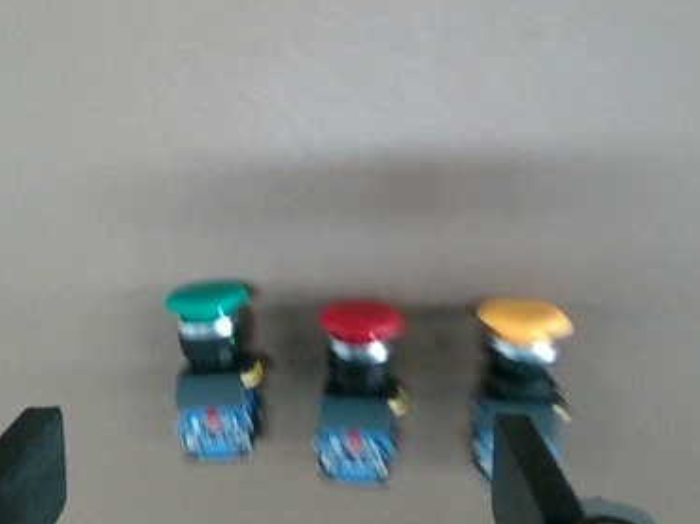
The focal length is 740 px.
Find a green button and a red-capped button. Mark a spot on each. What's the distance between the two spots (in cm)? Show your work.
Green button: at (197, 303), depth: about 33.8 cm
Red-capped button: at (356, 322), depth: about 33.4 cm
Offset across the image: about 7.4 cm
Depth offset = 33.8 - 33.4 = 0.4 cm
Distance = sqrt(offset across the image^2 + depth offset^2) = sqrt(7.4^2 + 0.4^2) = 7.4 cm
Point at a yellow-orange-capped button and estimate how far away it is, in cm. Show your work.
Location: (521, 322)
Edge pixels: (483, 321), (570, 321)
Size in the image = 570 - 483 = 87 px
Actual size: about 3.8 cm
Depth = focal length * actual size / size in the image = 740 * 3.8 / 87 = 32.3 cm
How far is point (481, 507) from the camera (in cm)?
35.7
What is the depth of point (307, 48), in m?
0.353
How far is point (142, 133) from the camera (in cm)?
36.2
